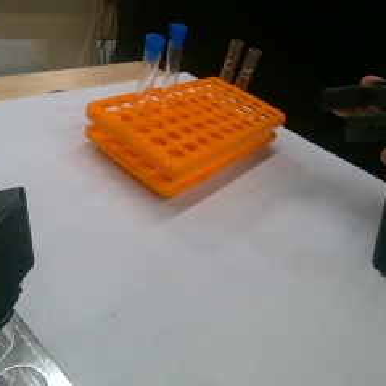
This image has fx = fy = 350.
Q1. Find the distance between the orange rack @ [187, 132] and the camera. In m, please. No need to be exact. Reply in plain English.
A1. About 0.36 m.

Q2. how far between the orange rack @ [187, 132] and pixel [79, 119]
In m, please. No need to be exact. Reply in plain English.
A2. Roughly 0.14 m.

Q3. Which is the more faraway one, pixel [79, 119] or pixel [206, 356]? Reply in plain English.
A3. I think pixel [79, 119].

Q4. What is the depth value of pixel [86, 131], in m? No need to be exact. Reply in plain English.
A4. About 0.35 m from the camera.

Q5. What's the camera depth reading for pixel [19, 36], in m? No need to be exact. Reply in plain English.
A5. About 1.51 m from the camera.

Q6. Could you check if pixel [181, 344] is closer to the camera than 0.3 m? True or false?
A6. True

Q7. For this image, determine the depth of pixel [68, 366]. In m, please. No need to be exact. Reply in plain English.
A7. Depth: 0.19 m.

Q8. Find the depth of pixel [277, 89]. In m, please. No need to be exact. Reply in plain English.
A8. That's 1.16 m.

